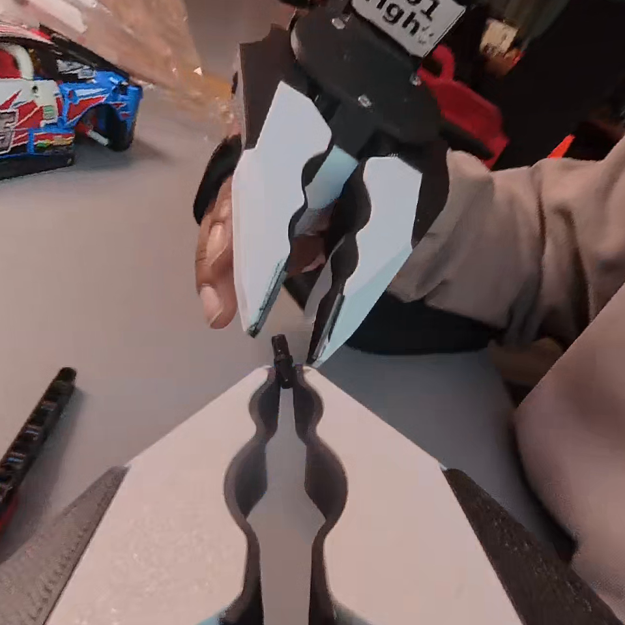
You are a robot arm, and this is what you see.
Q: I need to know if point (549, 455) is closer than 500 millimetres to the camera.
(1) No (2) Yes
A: 2
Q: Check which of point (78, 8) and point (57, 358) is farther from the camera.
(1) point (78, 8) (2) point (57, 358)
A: 1
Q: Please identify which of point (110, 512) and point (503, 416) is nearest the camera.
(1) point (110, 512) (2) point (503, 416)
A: 1
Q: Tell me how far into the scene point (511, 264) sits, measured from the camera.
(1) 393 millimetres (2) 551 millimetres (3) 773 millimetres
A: 1
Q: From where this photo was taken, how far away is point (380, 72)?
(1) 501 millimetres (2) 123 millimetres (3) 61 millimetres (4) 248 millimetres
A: 4
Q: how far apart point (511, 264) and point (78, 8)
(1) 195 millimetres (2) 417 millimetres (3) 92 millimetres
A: 2
